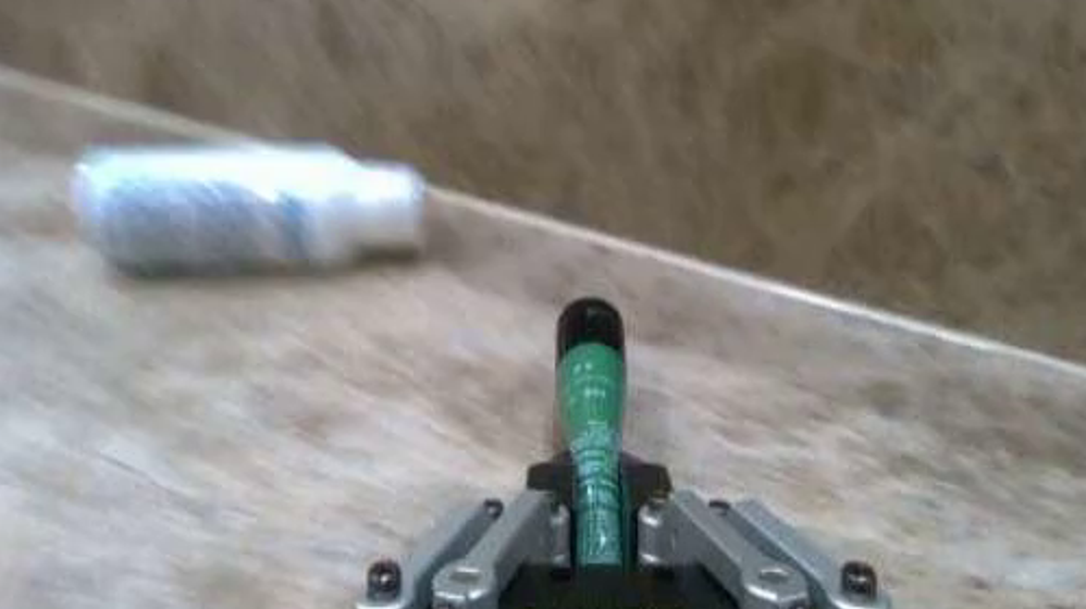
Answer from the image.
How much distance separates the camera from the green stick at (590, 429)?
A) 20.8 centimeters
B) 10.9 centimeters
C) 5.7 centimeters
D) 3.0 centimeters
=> A) 20.8 centimeters
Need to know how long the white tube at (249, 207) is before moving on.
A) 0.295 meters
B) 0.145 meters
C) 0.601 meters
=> B) 0.145 meters
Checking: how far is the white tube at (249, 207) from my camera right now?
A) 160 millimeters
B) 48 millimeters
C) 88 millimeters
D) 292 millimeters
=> D) 292 millimeters
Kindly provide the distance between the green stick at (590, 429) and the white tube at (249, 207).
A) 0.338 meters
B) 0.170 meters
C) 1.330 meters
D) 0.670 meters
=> B) 0.170 meters
